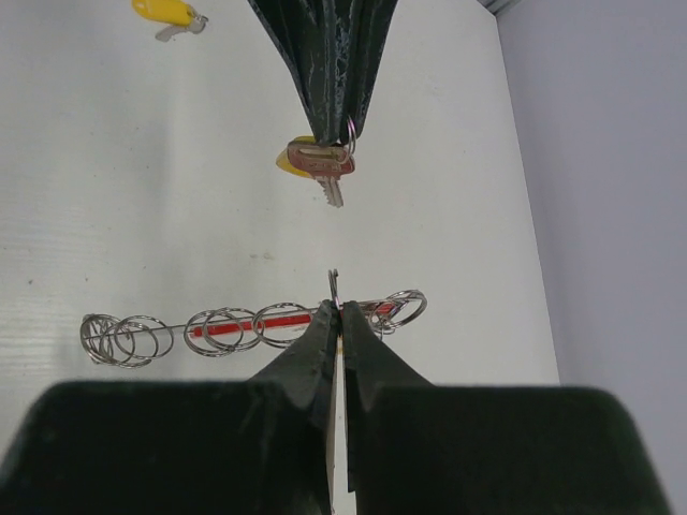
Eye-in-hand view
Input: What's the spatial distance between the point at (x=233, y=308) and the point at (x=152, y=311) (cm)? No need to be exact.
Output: Roughly 6 cm.
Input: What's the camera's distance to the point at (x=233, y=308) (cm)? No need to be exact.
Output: Roughly 32 cm.
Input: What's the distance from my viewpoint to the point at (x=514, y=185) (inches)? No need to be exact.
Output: Estimated at 27 in.
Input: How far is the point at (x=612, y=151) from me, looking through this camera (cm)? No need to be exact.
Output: That's 63 cm.
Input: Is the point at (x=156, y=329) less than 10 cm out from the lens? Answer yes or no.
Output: no
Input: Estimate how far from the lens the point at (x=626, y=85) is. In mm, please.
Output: About 632 mm.
